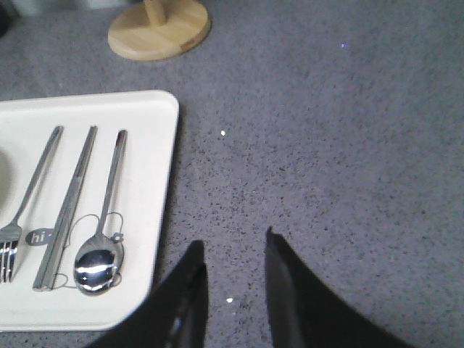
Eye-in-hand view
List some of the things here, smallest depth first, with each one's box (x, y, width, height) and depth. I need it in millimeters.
metal spoon: [73, 130, 54, 165], 297 mm
metal chopsticks: [33, 126, 64, 165], 301 mm
white tray: [0, 91, 178, 240], 414 mm
round wooden stand: [108, 0, 103, 60], 515 mm

